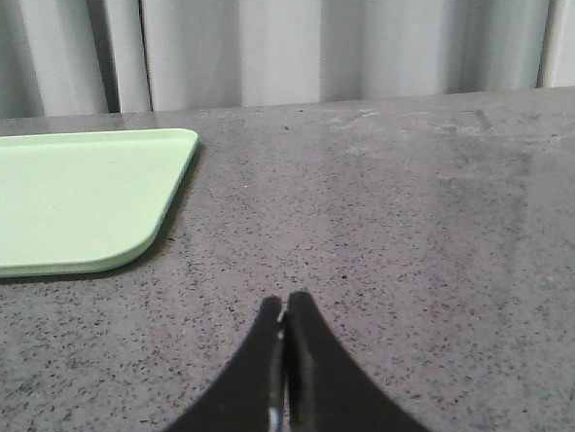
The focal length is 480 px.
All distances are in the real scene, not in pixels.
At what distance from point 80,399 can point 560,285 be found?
246mm

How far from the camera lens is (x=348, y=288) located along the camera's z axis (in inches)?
10.63

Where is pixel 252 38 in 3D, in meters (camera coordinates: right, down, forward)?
(-0.045, -0.229, 0.612)

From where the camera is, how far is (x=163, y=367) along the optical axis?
22.4 cm

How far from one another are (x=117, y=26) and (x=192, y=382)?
0.53 meters

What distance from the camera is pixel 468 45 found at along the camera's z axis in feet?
2.08

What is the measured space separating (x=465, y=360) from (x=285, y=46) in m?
0.50

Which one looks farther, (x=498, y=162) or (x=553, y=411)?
(x=498, y=162)

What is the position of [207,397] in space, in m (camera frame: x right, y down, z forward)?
(-0.012, 0.027, 0.073)

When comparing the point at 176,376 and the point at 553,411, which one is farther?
the point at 176,376

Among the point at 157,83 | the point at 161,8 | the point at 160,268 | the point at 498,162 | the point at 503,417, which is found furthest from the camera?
the point at 157,83

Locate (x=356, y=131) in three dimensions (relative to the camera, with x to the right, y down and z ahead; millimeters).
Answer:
(76, -93, 525)

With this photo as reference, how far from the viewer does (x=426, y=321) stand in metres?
0.24

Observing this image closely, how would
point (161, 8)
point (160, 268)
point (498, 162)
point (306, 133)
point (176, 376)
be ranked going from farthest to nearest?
point (161, 8) → point (306, 133) → point (498, 162) → point (160, 268) → point (176, 376)

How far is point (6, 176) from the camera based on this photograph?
444 mm

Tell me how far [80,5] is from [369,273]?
1.767 ft

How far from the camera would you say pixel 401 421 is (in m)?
0.07

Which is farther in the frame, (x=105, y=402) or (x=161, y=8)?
(x=161, y=8)

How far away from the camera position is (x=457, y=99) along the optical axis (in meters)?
0.62

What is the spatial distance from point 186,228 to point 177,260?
0.04m

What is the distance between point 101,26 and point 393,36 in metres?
0.38

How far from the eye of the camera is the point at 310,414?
68 mm

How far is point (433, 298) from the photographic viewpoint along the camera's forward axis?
0.849 ft
